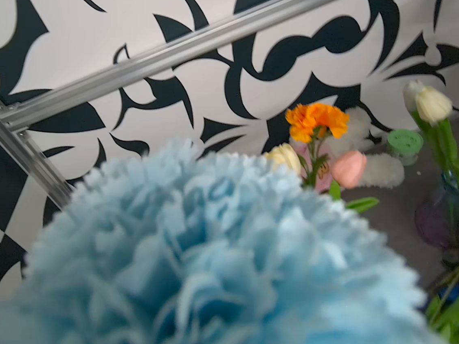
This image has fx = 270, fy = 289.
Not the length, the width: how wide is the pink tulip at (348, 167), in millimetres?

41 mm

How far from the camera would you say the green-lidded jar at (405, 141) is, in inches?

24.5 in

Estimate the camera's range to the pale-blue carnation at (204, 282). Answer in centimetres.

5.3 cm

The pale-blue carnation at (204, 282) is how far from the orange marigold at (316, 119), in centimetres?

32.1 cm

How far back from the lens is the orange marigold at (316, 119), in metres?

0.334 m

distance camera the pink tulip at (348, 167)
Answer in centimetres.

31.3 cm

